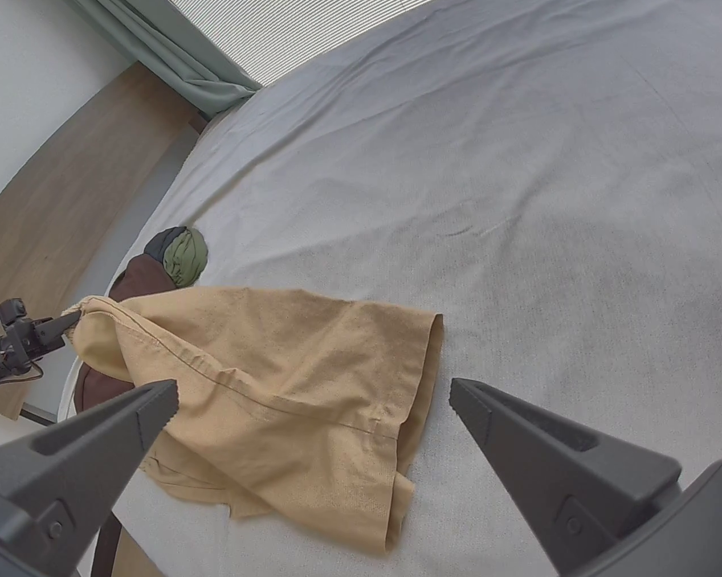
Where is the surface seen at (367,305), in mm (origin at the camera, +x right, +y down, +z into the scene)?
(7, 16, 282)

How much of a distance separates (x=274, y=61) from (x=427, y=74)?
3.011 feet

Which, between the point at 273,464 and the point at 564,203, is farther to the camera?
the point at 564,203

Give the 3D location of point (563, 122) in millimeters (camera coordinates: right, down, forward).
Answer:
(246, -179, 280)

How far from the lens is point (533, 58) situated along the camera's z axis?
347 millimetres

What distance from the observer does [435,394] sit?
0.240 metres

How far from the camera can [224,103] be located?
1.036 m

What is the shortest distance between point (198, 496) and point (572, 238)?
46.8 cm

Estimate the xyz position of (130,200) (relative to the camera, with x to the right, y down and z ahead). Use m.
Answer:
(-0.869, -0.308, 0.870)

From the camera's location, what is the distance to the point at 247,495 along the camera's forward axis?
0.260 meters

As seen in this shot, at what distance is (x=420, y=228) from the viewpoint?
31.9cm

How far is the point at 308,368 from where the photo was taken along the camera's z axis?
0.813ft

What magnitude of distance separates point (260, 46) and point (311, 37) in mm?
230

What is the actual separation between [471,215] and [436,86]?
0.979ft

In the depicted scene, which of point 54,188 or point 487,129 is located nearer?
point 487,129

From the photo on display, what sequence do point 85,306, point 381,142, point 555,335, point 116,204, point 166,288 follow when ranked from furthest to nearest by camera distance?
point 116,204, point 166,288, point 381,142, point 85,306, point 555,335

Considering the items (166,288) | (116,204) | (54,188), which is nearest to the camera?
(166,288)

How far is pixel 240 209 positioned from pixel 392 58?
0.504 metres

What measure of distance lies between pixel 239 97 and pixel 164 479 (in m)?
1.322

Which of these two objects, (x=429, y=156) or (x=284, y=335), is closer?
(x=284, y=335)

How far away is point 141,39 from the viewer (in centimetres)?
71.2

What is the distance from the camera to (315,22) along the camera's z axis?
2.803 feet

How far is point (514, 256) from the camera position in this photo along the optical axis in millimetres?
253
